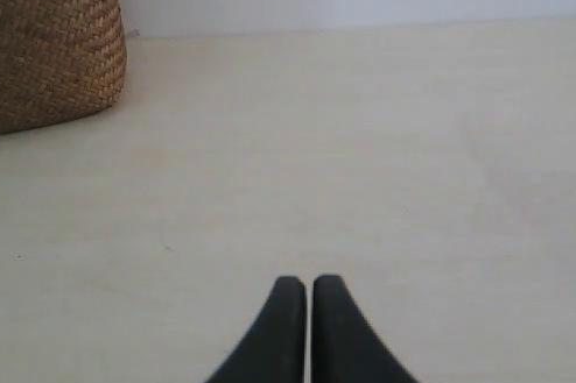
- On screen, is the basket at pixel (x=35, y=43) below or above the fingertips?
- Above.
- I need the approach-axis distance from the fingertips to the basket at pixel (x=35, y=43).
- 364 millimetres.
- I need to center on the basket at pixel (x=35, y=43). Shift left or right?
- Left.
